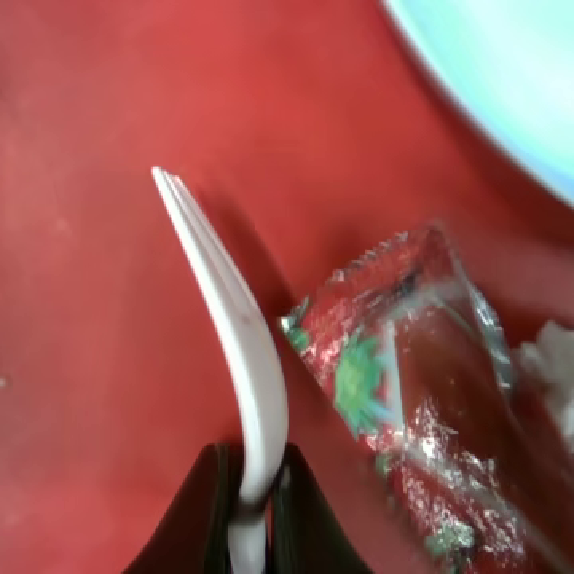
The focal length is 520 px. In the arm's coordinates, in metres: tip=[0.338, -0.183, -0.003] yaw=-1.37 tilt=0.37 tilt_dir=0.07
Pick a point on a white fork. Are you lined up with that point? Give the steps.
White fork: pixel (243, 329)
Going straight down, the gripper lands at: (251, 471)
Error right in the image ~ -0.002 m
Error up in the image ~ 0.026 m
Image right, in the arm's axes = (cos(yaw), sin(yaw)) = (cos(-1.37), sin(-1.37)) = (0.199, -0.980)
Image up, in the arm's axes = (-sin(yaw), cos(yaw)) = (0.980, 0.199)
Move = error right * image right + error up * image up = -0.002 * (0.199, -0.980) + 0.026 * (0.980, 0.199) = (0.025, 0.007) m
New position = tip + move = (0.338, -0.183) + (0.025, 0.007) = (0.363, -0.176) m
Length of the move = sqrt(0.025**2 + 0.007**2) = 0.026 m
Lined up (within 0.02 m)? 0.026 >= 0.02, so no
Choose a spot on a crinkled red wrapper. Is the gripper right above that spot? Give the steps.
Crinkled red wrapper: pixel (518, 509)
Going straight down, the gripper lands at: (251, 471)
Error right in the image ~ 0.039 m
Error up in the image ~ 0.002 m
Image right, in the arm's axes = (cos(yaw), sin(yaw)) = (cos(-1.37), sin(-1.37)) = (0.199, -0.980)
Image up, in the arm's axes = (-sin(yaw), cos(yaw)) = (0.980, 0.199)
Move = error right * image right + error up * image up = 0.039 * (0.199, -0.980) + 0.002 * (0.980, 0.199) = (0.010, -0.038) m
New position = tip + move = (0.338, -0.183) + (0.010, -0.038) = (0.348, -0.221) m
Length of the move = sqrt(0.010**2 + (-0.038)**2) = 0.039 m
Lined up (within 0.02 m)? 0.039 >= 0.02, so no
